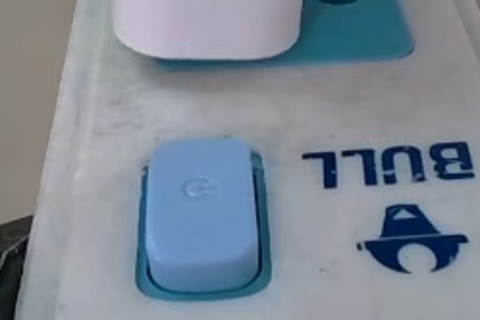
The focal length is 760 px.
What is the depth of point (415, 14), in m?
0.099
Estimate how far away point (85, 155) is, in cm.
8.3
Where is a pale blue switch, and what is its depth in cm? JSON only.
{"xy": [203, 238], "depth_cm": 7.0}
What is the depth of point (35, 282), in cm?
7.2
